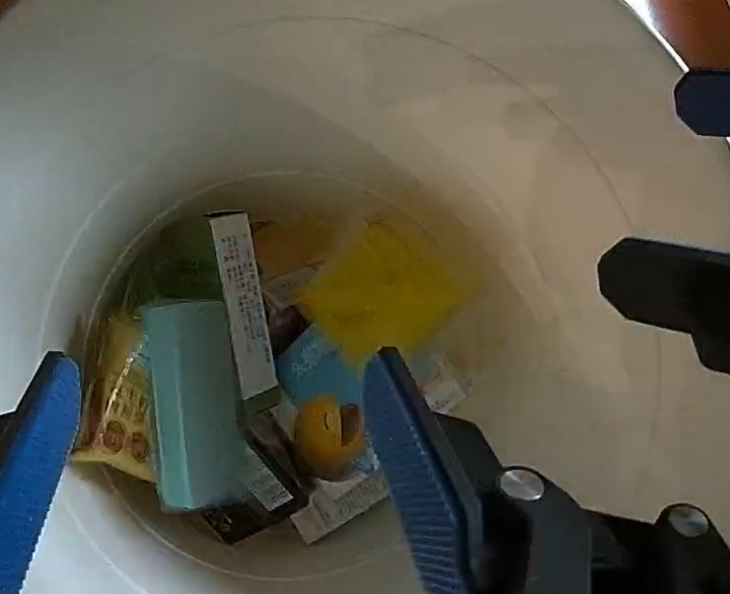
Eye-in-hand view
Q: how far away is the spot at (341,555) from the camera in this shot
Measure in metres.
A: Maybe 0.294m.
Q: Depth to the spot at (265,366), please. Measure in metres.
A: Somewhere near 0.283m.
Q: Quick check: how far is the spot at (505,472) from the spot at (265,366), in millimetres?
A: About 209mm.
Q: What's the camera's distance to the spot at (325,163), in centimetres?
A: About 26.0cm.
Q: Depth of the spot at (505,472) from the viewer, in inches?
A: The spot at (505,472) sits about 3.4in away.
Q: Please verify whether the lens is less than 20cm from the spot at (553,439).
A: no
